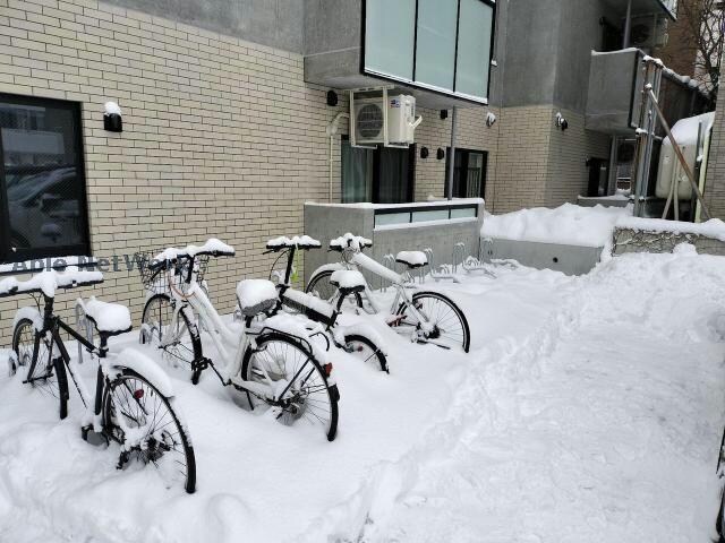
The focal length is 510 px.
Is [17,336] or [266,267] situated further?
[266,267]

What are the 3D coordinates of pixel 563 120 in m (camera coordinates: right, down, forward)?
(4.78, -3.59, 12.20)

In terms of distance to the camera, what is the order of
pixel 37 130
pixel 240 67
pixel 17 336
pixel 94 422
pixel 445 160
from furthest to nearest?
pixel 445 160, pixel 240 67, pixel 37 130, pixel 17 336, pixel 94 422

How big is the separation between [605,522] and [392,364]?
1939 millimetres

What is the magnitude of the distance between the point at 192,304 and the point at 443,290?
390cm

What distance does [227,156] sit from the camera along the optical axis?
652 cm

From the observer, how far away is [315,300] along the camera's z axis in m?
3.84

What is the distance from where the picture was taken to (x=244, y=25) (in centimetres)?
657

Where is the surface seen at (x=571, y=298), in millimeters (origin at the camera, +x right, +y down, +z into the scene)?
(2915, 371, 7160)

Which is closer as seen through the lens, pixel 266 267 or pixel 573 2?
pixel 266 267

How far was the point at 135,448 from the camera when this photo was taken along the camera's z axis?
2775 mm

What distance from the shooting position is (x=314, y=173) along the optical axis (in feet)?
25.6

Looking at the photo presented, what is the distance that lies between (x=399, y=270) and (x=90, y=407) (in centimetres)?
538

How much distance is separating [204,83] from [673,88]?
516 inches

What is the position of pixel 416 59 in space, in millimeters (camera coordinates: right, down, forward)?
(800, -3156, 7629)

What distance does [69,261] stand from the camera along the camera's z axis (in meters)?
5.00

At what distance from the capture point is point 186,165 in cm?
610

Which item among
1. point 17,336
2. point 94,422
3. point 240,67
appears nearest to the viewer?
point 94,422

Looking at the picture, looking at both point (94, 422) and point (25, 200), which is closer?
point (94, 422)

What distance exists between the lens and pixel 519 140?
12.4 meters

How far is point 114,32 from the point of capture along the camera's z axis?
17.4ft

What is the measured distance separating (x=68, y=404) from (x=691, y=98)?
1818 cm

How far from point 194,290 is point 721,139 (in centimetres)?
949
